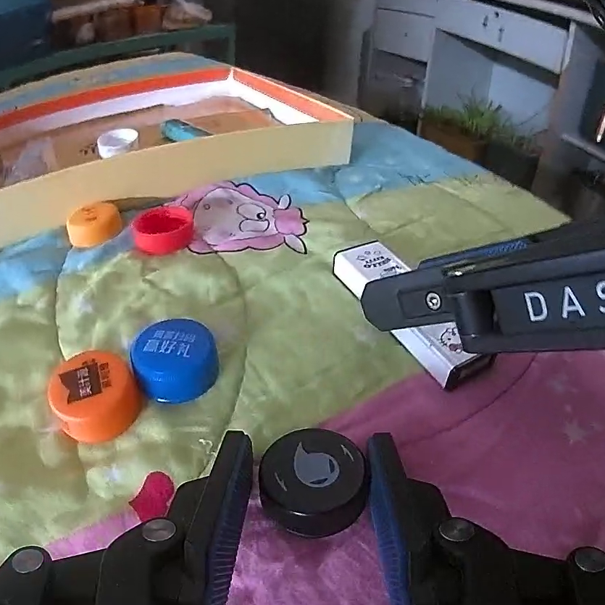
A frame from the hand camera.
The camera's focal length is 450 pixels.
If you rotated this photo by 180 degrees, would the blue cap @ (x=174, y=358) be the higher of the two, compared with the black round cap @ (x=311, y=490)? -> no
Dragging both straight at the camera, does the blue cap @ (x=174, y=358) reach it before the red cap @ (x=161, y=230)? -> yes
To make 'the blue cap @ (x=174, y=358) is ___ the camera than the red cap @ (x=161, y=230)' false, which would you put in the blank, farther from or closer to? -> farther from
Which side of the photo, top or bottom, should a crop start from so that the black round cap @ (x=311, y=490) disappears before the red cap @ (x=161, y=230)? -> bottom
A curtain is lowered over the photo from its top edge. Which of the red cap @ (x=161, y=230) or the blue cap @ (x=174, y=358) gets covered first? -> the red cap
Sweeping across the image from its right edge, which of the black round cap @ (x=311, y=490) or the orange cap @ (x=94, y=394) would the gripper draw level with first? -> the black round cap
